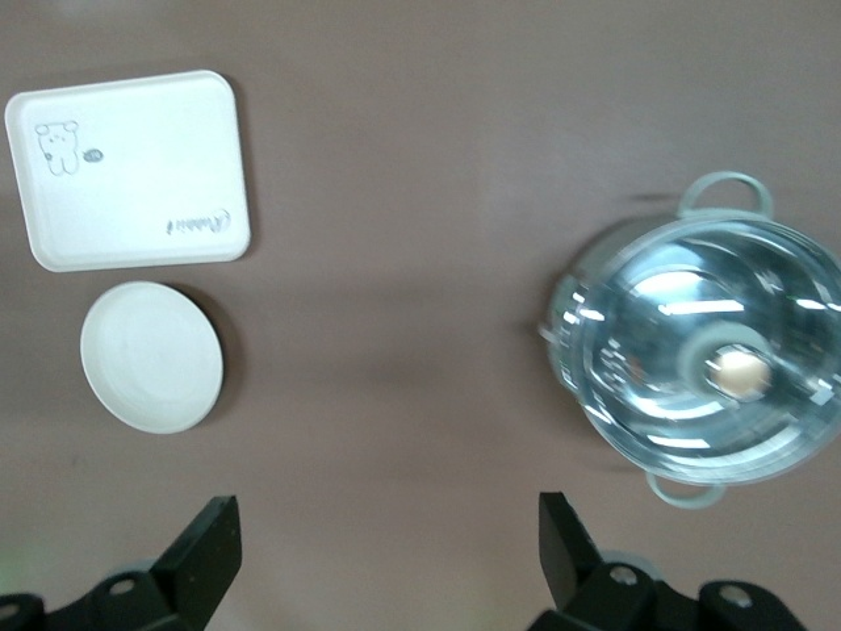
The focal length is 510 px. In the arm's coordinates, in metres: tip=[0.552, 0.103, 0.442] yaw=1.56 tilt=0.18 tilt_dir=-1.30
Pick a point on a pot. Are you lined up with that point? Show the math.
Pot: at (702, 355)
Where the gripper would land: (476, 306)
Gap right in the image ~ 0.191 m
Gap up in the image ~ -0.013 m
Image right, in the arm's axes = (cos(yaw), sin(yaw)) = (cos(1.56), sin(1.56)) = (0.011, 1.000)
Image up, in the arm's axes = (-sin(yaw), cos(yaw)) = (-1.000, 0.011)
Move = gap right * image right + gap up * image up = 0.191 * (0.011, 1.000) + (-0.013) * (-1.000, 0.011) = (0.015, 0.191) m
Target = tip + move = (0.552, 0.103) + (0.015, 0.191) = (0.567, 0.294) m
Length of the move = sqrt(0.015**2 + 0.191**2) = 0.192 m
Lined up (within 0.02 m)? 0.192 >= 0.02, so no
